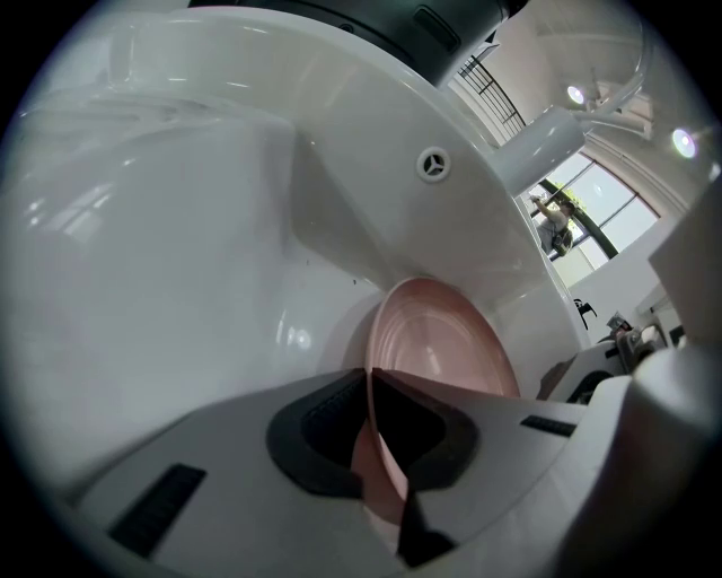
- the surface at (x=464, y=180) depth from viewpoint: 116 mm.
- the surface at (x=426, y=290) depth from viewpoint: 180 mm.
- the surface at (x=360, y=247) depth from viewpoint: 157 mm.
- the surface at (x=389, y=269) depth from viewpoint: 181 mm.
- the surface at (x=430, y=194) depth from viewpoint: 127 mm.
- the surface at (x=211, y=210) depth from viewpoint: 59 mm.
